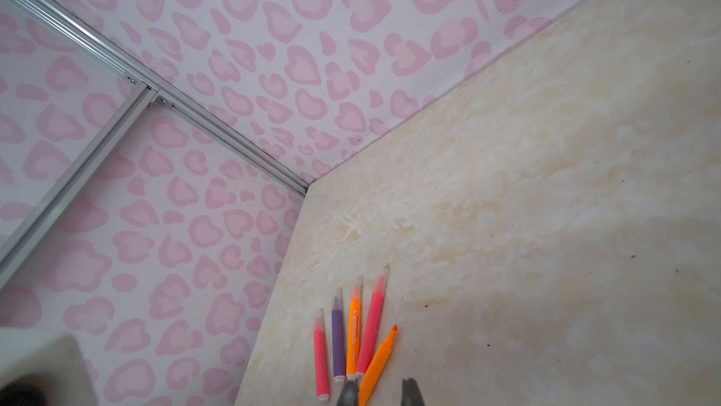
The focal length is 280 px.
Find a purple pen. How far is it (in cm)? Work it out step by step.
Position in the image: (339, 355)
Edge pixels: (336, 293), (340, 382)
Size in pixels = sqrt((340 - 336)^2 + (382 - 293)^2) = 89 px
Real size: about 12.6 cm
Depth = focal length * real size / size in pixels = 280 * 12.6 / 89 = 39.6 cm
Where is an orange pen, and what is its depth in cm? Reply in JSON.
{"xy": [384, 352], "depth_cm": 32.5}
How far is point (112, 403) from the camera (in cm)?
49.8
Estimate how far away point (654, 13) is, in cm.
28.0
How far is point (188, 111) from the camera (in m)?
0.652
